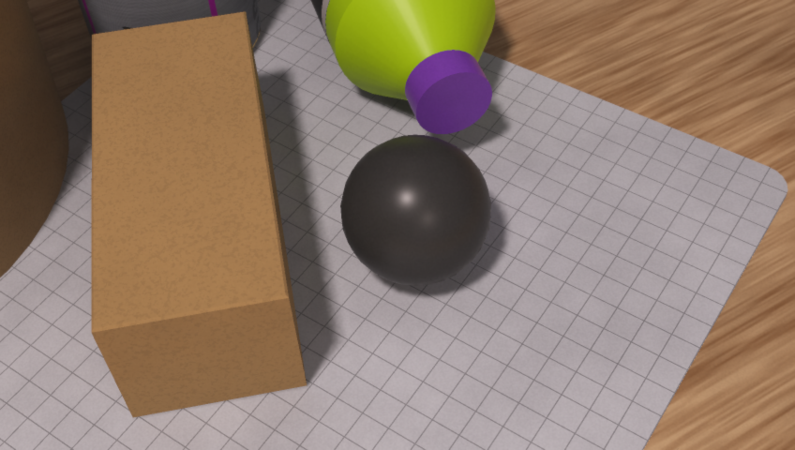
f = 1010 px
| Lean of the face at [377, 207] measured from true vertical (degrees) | 42 |
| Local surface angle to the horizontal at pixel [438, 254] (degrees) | 77 |
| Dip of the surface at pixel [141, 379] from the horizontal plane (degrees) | 90 |
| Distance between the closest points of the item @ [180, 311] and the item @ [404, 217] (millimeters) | 21 |
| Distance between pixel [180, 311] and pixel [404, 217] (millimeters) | 77 |
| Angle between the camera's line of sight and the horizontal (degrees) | 51 |
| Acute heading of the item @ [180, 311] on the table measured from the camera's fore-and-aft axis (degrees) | 8 |
